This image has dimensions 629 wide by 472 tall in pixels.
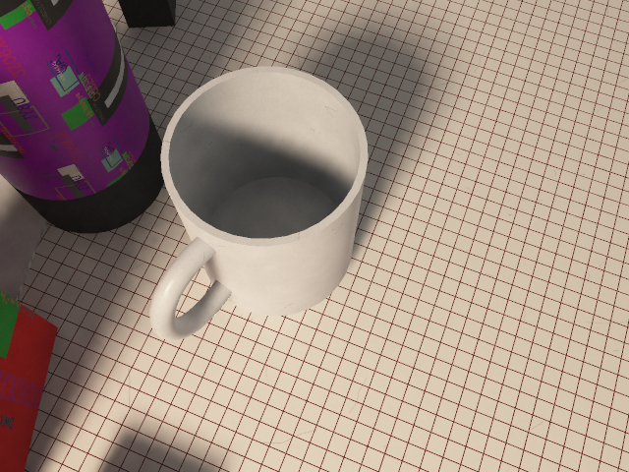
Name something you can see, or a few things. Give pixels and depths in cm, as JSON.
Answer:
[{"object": "mug", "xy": [260, 186], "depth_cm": 33.0}]

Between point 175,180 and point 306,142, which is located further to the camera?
point 306,142

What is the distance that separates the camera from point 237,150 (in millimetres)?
297

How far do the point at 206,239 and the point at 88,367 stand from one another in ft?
0.37

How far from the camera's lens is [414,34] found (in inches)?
14.77

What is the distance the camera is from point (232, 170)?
0.31 meters

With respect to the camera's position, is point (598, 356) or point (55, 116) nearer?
point (55, 116)

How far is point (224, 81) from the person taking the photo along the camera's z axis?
24.7cm

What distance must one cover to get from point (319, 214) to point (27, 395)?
163 mm

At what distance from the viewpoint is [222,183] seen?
31.2cm

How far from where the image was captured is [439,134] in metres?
0.35

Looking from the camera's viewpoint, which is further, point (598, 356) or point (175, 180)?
point (598, 356)

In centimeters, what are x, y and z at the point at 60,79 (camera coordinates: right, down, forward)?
(-9.1, -5.6, 21.9)

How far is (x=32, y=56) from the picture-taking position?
0.20m

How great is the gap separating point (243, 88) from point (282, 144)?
1.92 inches

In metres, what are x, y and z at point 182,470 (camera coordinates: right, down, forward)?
(-0.060, 0.107, 0.278)

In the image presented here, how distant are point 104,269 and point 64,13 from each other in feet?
0.48

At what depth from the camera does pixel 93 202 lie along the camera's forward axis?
0.956 feet
